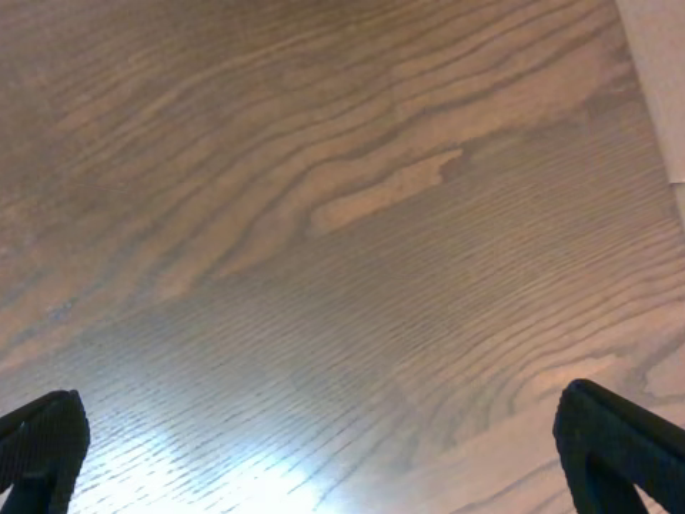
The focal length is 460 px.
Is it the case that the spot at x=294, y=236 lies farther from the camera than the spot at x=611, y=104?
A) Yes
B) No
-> B
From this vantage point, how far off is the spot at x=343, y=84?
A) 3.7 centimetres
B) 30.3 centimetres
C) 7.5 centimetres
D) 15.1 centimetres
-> B
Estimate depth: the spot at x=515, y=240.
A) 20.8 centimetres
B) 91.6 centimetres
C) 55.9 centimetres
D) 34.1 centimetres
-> D
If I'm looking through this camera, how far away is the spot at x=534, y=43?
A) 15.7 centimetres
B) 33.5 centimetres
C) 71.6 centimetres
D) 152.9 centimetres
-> B
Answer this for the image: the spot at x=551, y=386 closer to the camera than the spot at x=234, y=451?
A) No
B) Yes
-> A
